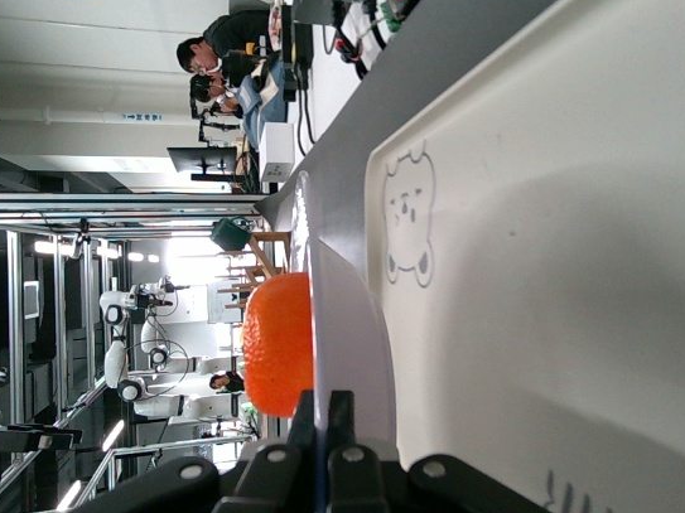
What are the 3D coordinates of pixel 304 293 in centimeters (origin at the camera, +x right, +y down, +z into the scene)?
(-1.6, 1.6, 21.2)

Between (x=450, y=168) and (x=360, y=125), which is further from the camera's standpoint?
(x=360, y=125)

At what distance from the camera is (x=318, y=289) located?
0.176m

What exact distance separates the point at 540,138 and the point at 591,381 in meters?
0.102

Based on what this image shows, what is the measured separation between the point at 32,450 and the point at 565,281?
0.821 meters

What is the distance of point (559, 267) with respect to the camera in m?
0.197

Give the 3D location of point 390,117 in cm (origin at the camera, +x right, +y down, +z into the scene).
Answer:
(4.1, -11.9, 41.7)

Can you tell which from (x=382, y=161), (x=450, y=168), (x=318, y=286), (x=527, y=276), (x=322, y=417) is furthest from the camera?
(x=382, y=161)

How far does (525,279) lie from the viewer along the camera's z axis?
220 mm

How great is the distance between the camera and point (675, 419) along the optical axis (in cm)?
14.5

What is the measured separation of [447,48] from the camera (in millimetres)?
304

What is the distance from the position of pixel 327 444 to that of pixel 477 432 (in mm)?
163

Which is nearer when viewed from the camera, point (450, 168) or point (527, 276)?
point (527, 276)

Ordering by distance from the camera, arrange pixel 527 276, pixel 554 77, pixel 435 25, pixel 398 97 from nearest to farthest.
pixel 554 77 < pixel 527 276 < pixel 435 25 < pixel 398 97

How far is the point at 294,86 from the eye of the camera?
1027 mm

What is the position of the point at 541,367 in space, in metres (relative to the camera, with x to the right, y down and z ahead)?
(0.086, 0.048, 0.209)

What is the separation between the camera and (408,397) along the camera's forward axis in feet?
1.202

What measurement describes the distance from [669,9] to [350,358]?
15.0cm

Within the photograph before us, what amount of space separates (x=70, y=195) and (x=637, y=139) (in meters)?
1.530

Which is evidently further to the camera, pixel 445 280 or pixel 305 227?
pixel 445 280

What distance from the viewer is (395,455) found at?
0.432 feet

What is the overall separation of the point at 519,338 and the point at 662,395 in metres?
0.078

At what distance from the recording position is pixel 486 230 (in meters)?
0.254
